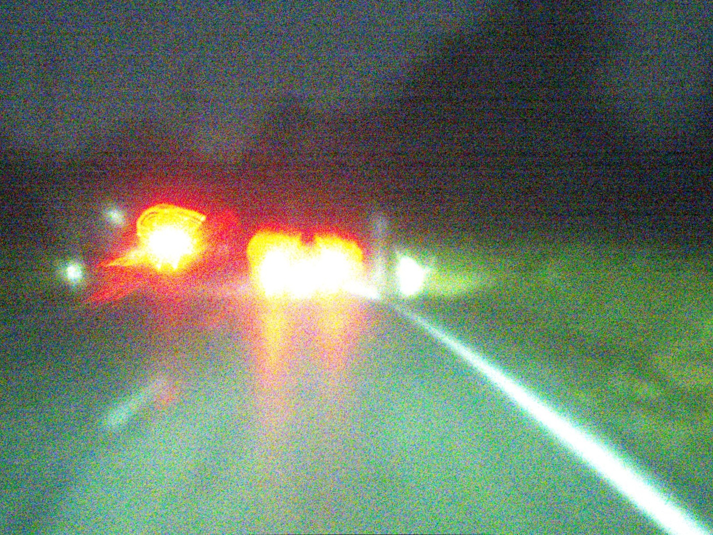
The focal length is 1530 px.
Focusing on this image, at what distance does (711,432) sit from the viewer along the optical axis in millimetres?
12750

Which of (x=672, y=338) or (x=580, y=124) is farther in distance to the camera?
(x=580, y=124)

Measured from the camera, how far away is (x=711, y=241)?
32422mm

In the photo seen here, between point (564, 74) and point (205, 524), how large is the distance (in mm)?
39744

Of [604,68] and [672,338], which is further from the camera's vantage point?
[604,68]

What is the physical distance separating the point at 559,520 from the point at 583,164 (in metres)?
38.9

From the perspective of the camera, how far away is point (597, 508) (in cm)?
885

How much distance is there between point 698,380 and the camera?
17987mm

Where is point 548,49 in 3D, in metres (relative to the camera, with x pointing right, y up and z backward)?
(5.86, 6.59, -46.48)

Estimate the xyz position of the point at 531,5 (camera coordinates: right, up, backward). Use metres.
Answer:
(5.31, 7.90, -46.34)

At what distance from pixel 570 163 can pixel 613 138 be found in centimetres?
203

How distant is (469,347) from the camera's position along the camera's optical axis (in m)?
21.7

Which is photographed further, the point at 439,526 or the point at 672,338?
the point at 672,338

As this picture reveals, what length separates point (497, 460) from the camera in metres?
10.6

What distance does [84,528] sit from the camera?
26.4ft

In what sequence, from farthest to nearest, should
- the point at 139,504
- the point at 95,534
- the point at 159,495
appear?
the point at 159,495 > the point at 139,504 > the point at 95,534

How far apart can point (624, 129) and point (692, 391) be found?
30892 mm

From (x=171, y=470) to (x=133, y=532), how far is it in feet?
7.55

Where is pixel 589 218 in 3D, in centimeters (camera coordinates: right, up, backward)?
(707, 147, -4629)

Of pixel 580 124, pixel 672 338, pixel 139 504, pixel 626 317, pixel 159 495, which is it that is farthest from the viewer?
pixel 580 124

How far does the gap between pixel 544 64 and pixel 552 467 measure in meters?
36.9

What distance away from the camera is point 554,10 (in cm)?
4643

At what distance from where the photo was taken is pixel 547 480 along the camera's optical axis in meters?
9.71
